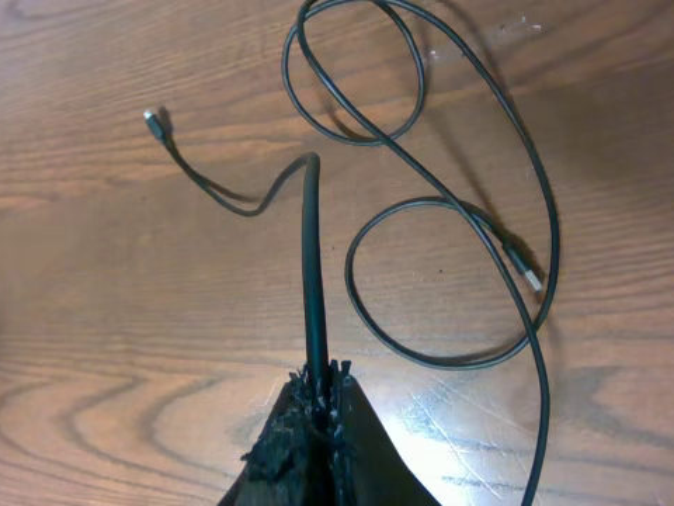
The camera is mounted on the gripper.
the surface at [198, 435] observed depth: 36.8 centimeters
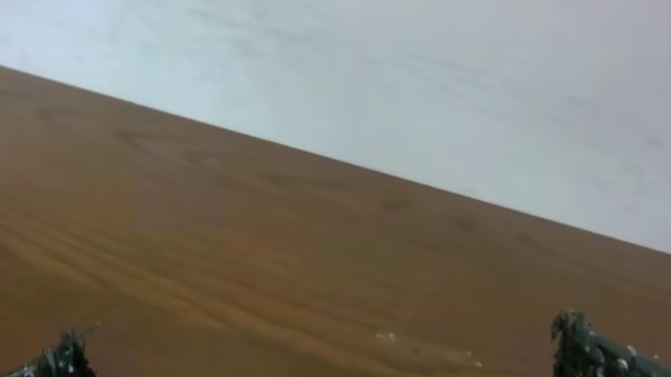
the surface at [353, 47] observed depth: 56.9 centimeters
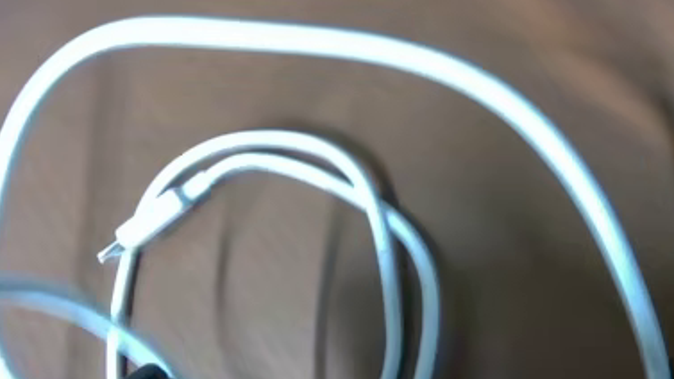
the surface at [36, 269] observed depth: 18.4 centimeters
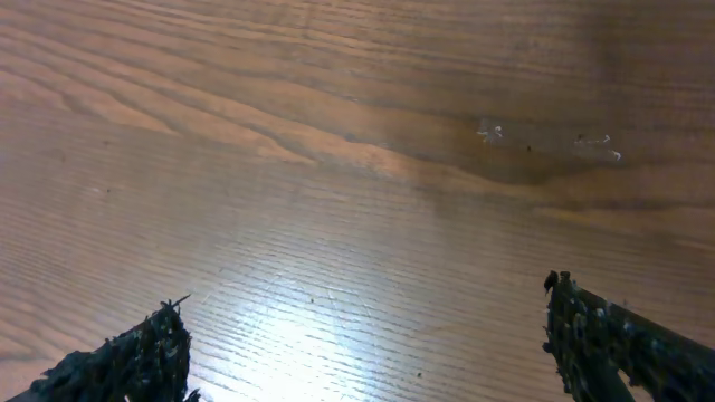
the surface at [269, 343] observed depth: 23.9 centimeters
